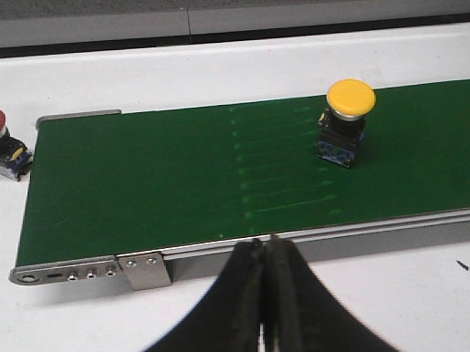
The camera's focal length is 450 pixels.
Is the yellow button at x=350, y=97 too wide to fit between gripper fingers opened all the way to 2.2 cm?
a) Yes
b) No
Answer: a) Yes
Toward which side of the image, left or right, must the yellow button move to be horizontally centred?
a) right
b) left
Answer: b) left
